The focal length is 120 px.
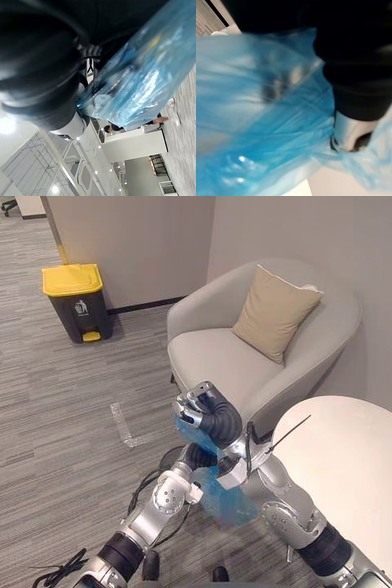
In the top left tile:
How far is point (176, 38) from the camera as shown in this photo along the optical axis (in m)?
0.083

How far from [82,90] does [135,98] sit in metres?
0.053

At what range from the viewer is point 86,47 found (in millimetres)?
65

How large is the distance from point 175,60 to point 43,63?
0.089 m

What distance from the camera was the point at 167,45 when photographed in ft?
0.281

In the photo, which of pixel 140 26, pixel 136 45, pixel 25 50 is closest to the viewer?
pixel 25 50

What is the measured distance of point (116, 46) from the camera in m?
0.068

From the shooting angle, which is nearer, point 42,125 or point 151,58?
point 42,125

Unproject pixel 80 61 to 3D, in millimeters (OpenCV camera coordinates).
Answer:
(-9, -19, 63)

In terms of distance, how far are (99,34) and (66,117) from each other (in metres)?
0.048

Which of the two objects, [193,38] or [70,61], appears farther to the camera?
[193,38]

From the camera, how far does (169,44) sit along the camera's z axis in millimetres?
85

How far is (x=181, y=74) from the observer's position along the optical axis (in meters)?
0.098

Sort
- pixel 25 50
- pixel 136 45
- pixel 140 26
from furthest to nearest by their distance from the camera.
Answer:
pixel 136 45 → pixel 140 26 → pixel 25 50

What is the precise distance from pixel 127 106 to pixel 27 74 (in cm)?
8.5

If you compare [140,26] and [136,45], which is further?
[136,45]

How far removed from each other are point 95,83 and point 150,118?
64mm

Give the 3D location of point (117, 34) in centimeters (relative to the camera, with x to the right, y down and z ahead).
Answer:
(1.0, -3.3, 6.5)

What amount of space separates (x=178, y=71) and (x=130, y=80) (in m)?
0.036

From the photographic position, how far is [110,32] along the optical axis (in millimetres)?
64

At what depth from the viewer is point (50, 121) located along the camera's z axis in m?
0.065

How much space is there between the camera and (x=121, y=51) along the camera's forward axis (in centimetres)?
7.8

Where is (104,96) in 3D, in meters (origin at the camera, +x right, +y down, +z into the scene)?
(0.005, -0.001, 0.110)
